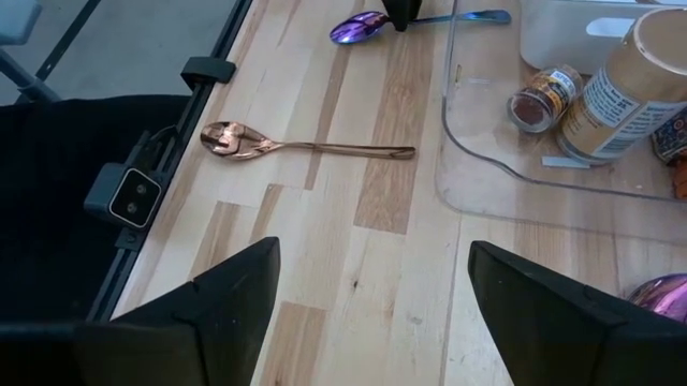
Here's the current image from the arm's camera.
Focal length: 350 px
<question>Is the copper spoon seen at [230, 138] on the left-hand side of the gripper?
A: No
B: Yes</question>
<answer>B: Yes</answer>
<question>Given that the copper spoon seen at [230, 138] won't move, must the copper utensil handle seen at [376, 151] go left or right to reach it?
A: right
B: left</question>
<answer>B: left</answer>
